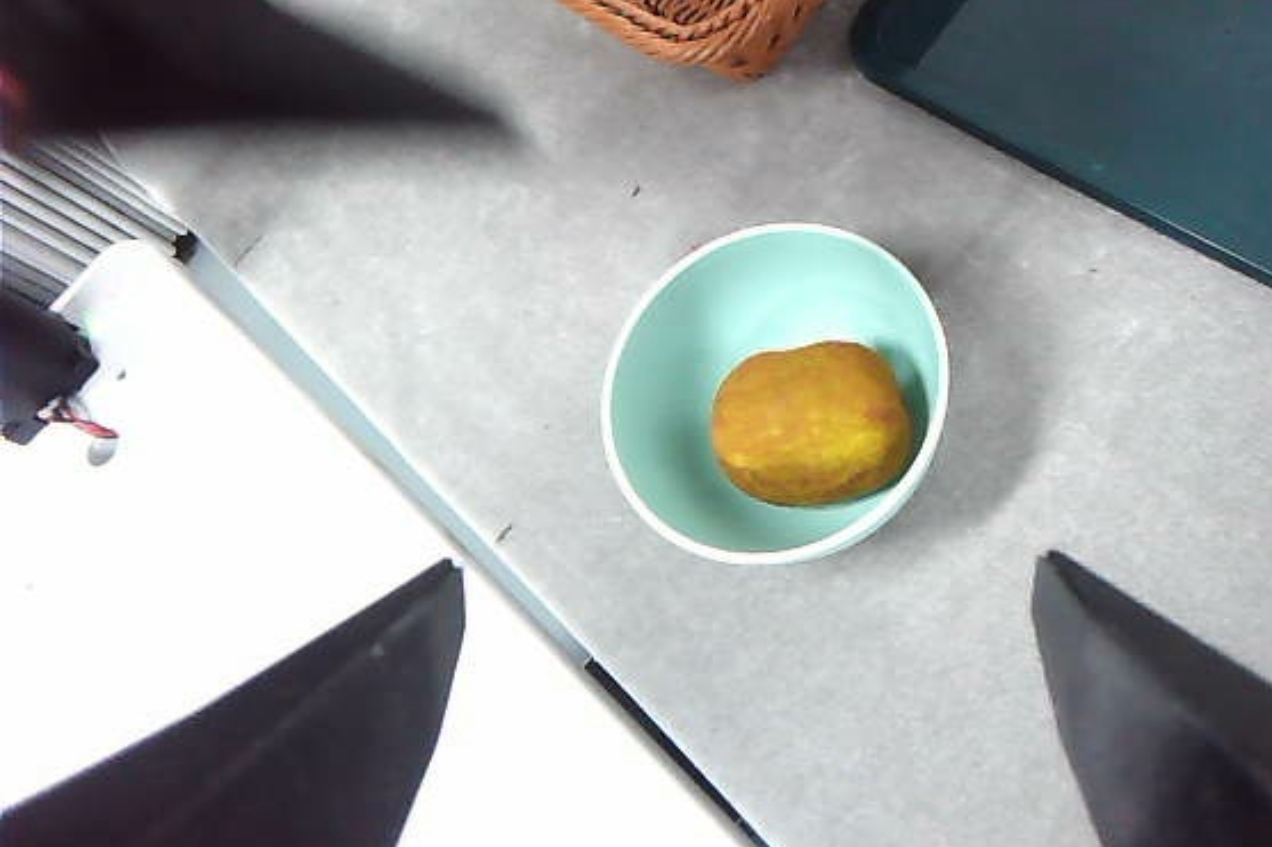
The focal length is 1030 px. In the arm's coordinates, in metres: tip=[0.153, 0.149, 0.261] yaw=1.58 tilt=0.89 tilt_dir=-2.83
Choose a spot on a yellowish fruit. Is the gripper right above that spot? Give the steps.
Yellowish fruit: pixel (809, 425)
Going straight down, the gripper lands at: (1008, 763)
Offset right in the image ≈ -0.048 m
Offset up in the image ≈ 0.100 m
Image right, in the arm's axes = (cos(yaw), sin(yaw)) = (cos(1.58), sin(1.58)) = (-0.009, 1.000)
Image up, in the arm's axes = (-sin(yaw), cos(yaw)) = (-1.000, -0.009)
Move = offset right × image right + offset up × image up = -0.048 × (-0.009, 1.000) + 0.100 × (-1.000, -0.009) = (-0.100, -0.049) m
New position = tip + move = (0.153, 0.149) + (-0.100, -0.049) = (0.053, 0.100) m
Length of the move = √((-0.100)² + (-0.049)²) = 0.111 m
Lined up (within 0.02 m)? 0.111 ≥ 0.02, so no
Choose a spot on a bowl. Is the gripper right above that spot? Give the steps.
Bowl: pixel (665, 368)
Going straight down, the gripper lands at: (1008, 763)
Offset right in the image ≈ -0.105 m
Offset up in the image ≈ 0.132 m
Image right, in the arm's axes = (cos(yaw), sin(yaw)) = (cos(1.58), sin(1.58)) = (-0.009, 1.000)
Image up, in the arm's axes = (-sin(yaw), cos(yaw)) = (-1.000, -0.009)
Move = offset right × image right + offset up × image up = -0.105 × (-0.009, 1.000) + 0.132 × (-1.000, -0.009) = (-0.131, -0.106) m
New position = tip + move = (0.153, 0.149) + (-0.131, -0.106) = (0.022, 0.043) m
Length of the move = √((-0.131)² + (-0.106)²) = 0.169 m
Lined up (within 0.02 m)? 0.169 ≥ 0.02, so no
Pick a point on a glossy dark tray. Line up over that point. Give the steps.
Glossy dark tray: pixel (1209, 49)
Going straight down, the gripper lands at: (1008, 763)
Offset right in the image ≈ 0.101 m
Offset up in the image ≈ 0.249 m
Image right, in the arm's axes = (cos(yaw), sin(yaw)) = (cos(1.58), sin(1.58)) = (-0.009, 1.000)
Image up, in the arm's axes = (-sin(yaw), cos(yaw)) = (-1.000, -0.009)
Move = offset right × image right + offset up × image up = 0.101 × (-0.009, 1.000) + 0.249 × (-1.000, -0.009) = (-0.250, 0.099) m
New position = tip + move = (0.153, 0.149) + (-0.250, 0.099) = (-0.097, 0.248) m
Length of the move = √((-0.250)² + 0.099²) = 0.269 m
Lined up already (within 0.02 m)? 0.269 ≥ 0.02, so no
